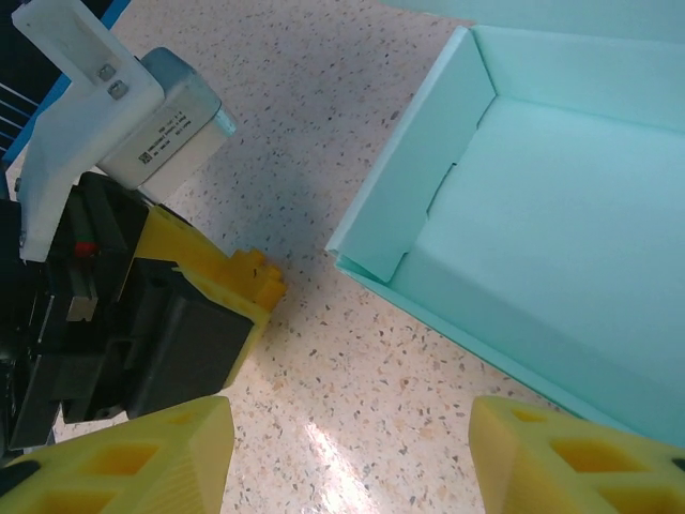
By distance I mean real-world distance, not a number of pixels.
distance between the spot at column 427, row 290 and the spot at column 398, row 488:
0.077 m
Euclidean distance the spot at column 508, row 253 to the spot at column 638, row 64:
0.073 m
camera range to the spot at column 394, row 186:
0.161 m
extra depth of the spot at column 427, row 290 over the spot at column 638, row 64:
0.044 m
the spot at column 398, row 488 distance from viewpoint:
0.158 m
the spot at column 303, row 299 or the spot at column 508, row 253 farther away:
the spot at column 303, row 299
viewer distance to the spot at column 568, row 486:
0.057 m
